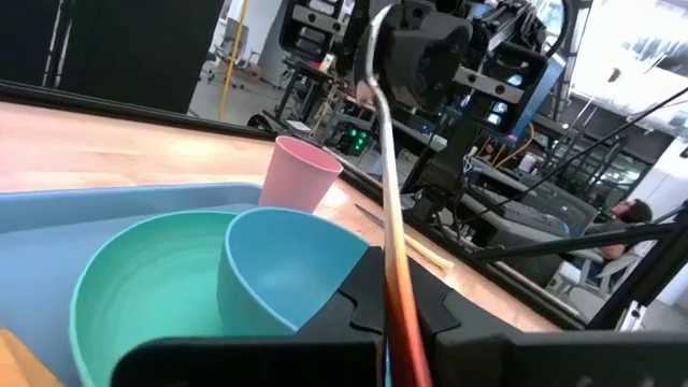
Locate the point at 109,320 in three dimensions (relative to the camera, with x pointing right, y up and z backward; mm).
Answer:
(-143, -75, -208)

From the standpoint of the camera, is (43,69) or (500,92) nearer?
(500,92)

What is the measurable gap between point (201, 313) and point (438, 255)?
0.48 m

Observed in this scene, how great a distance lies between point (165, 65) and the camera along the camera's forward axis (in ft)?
7.26

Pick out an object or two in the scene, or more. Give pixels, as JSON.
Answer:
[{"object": "metal spoon", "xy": [391, 184]}]

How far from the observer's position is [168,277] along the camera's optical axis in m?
0.27

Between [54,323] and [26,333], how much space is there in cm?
1.4

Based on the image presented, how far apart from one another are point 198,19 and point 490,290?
2.40 meters

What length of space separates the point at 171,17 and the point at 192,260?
2.32 metres

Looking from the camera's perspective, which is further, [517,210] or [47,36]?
[47,36]

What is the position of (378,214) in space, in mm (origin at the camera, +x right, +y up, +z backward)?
(65, -34, -699)

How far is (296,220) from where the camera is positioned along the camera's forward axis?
11.76 inches

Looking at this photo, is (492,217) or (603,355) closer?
(603,355)

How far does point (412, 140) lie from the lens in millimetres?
1251

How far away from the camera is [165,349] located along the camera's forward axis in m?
0.04

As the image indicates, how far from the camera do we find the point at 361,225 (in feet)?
1.96

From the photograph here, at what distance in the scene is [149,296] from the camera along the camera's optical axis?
0.797 feet

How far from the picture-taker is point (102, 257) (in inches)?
8.33
